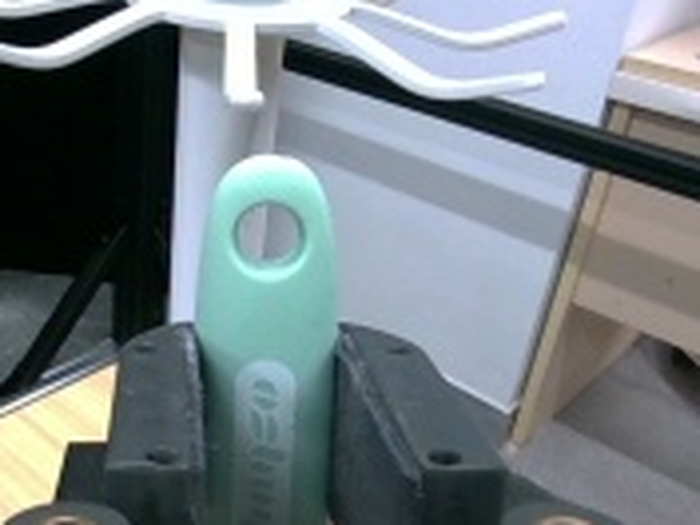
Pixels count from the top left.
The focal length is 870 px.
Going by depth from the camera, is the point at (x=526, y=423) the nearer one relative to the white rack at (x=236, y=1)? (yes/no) no
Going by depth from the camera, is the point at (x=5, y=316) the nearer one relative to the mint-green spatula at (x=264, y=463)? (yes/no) no
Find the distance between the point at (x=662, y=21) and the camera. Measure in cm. about 147.2 cm
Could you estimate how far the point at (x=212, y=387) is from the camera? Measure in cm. about 10.3 cm
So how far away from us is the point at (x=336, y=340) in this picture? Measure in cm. about 10.6 cm
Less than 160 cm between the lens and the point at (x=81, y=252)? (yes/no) no
